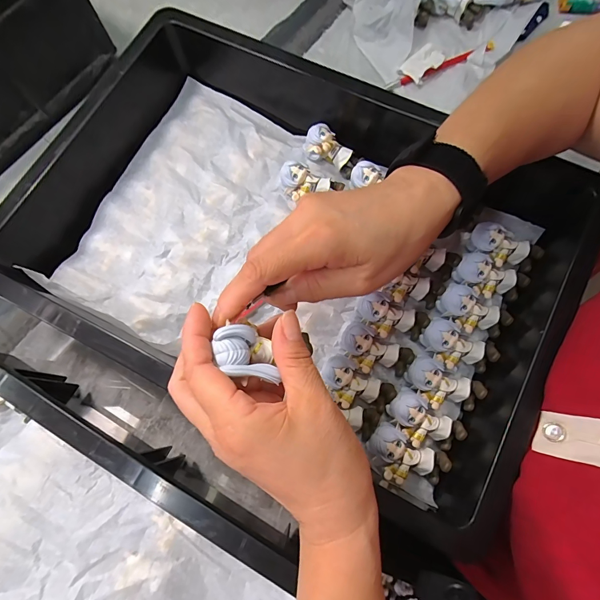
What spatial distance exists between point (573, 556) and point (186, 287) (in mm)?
333

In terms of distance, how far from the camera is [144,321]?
12.56 inches

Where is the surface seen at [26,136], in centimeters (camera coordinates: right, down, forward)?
(-31.7, -18.8, 41.9)

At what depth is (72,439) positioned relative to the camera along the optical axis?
0.228 m

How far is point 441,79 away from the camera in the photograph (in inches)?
16.04

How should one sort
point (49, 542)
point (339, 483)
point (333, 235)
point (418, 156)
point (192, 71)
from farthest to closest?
point (192, 71) → point (49, 542) → point (418, 156) → point (333, 235) → point (339, 483)

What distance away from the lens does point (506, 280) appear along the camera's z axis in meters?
0.300

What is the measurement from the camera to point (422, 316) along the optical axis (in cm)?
30.1

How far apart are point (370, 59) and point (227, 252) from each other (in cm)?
29.6

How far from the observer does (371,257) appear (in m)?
0.189

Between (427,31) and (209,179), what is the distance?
314mm

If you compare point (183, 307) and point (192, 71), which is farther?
point (192, 71)

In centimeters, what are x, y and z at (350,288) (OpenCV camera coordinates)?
(3.0, -0.6, 20.0)

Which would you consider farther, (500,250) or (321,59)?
(321,59)

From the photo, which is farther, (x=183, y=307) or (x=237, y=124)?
(x=237, y=124)

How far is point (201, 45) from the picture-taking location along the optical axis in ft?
1.212

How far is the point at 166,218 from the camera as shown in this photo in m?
0.348

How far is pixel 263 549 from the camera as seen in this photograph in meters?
0.204

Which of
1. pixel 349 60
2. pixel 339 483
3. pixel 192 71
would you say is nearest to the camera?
pixel 339 483

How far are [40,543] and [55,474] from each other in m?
0.051

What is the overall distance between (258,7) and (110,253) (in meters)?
0.365

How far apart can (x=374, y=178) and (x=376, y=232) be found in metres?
0.166

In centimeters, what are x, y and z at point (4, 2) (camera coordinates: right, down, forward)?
(-26.4, -26.4, 33.2)
